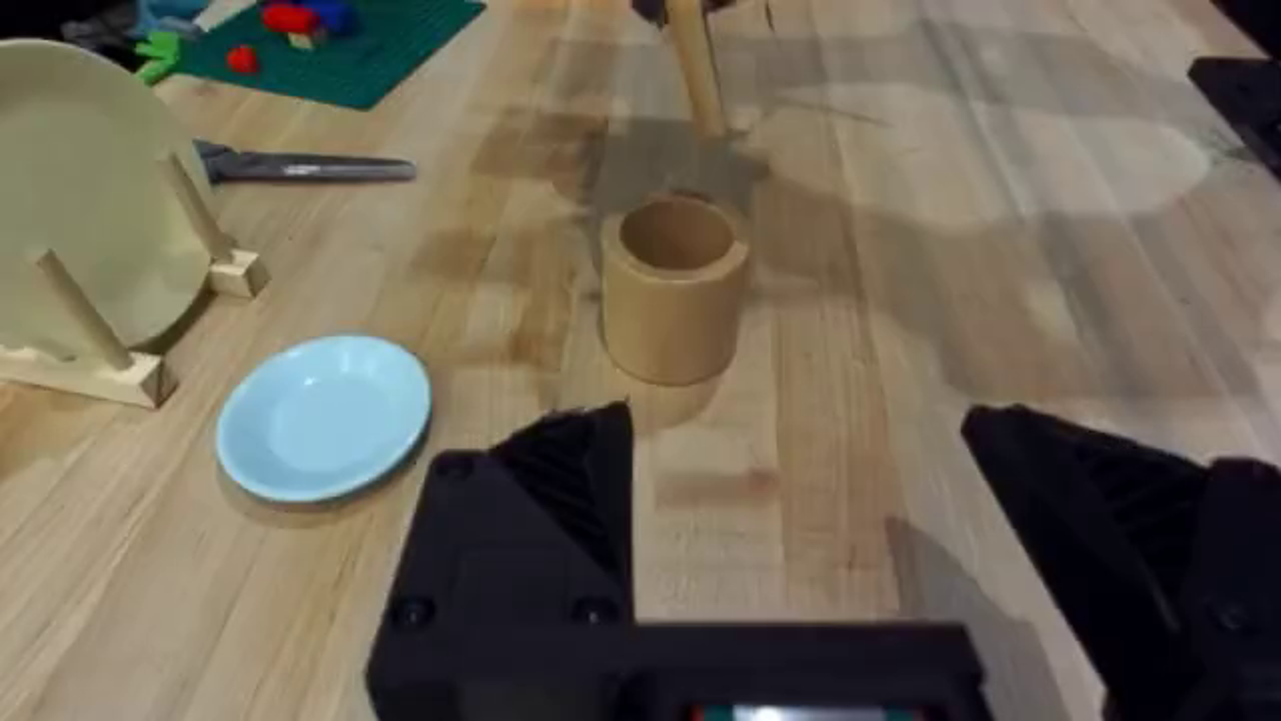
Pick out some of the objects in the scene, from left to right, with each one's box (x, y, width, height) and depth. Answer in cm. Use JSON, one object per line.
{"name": "cream plate", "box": [0, 40, 210, 314], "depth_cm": 27.2}
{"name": "green plastic clip", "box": [134, 30, 48, 56], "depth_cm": 47.8}
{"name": "green cutting mat", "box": [176, 0, 308, 110], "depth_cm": 47.2}
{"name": "scissors", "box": [194, 140, 222, 44], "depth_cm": 39.3}
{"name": "light blue plate", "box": [216, 336, 214, 167], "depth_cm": 28.4}
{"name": "red block", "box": [226, 46, 34, 28], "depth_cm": 46.4}
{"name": "wooden cup", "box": [602, 194, 149, 193], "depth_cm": 31.2}

